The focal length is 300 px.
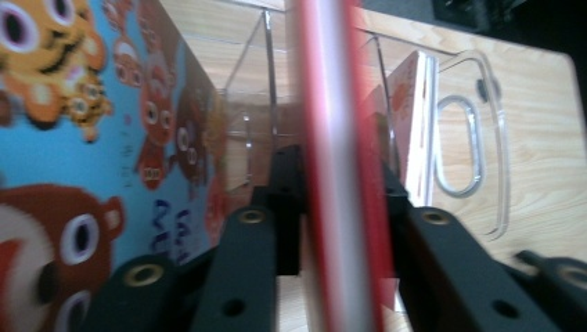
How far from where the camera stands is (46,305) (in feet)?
0.206

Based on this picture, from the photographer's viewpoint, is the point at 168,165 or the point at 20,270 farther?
the point at 168,165

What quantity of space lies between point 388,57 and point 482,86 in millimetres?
184

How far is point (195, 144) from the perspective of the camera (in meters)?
0.179

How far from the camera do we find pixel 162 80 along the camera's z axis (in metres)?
0.131

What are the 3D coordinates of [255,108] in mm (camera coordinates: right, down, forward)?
(-37, -56, 294)

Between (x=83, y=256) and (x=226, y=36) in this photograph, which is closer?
(x=83, y=256)

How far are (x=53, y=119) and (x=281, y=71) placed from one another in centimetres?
26.4

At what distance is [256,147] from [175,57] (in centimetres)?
14.7

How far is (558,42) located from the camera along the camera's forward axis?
47.25 inches

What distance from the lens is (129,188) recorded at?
98mm

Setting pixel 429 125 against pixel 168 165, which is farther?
pixel 429 125

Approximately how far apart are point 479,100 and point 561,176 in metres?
0.216

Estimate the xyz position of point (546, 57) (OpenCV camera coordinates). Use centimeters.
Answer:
(44.7, -19.3, 52.8)

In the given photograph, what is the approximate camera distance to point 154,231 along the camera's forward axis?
115mm

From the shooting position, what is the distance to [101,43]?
87mm

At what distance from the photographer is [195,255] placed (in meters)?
0.165

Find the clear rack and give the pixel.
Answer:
[478, 145]
